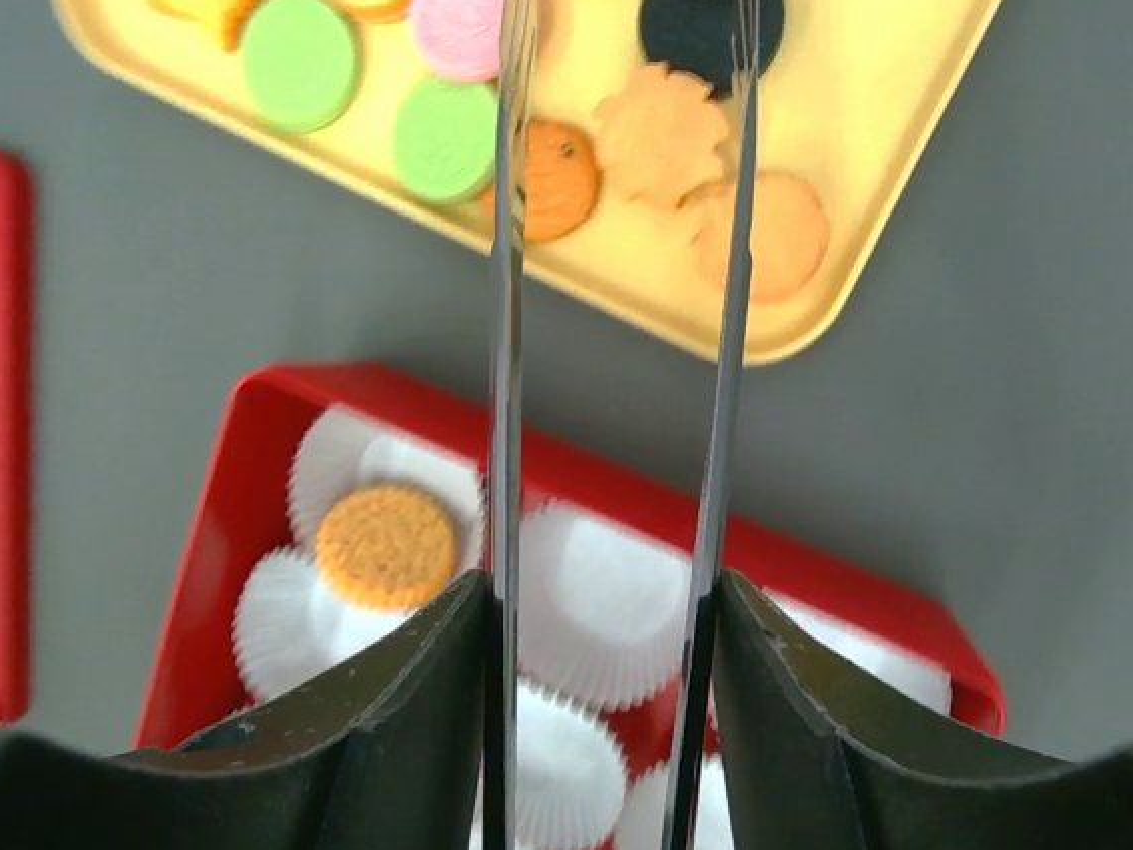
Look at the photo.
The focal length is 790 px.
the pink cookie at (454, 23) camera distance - 255 mm
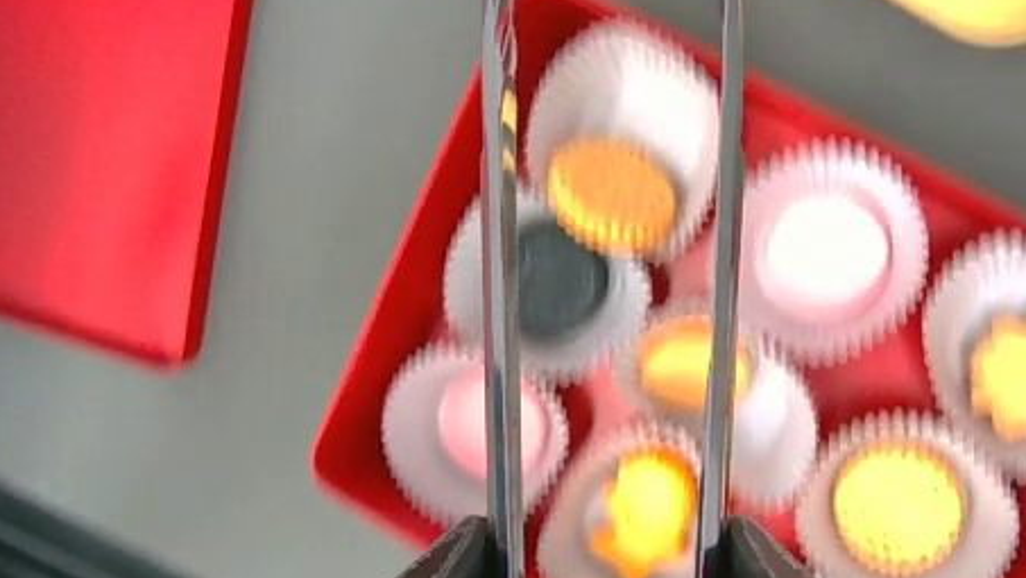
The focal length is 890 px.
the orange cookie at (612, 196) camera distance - 317 mm
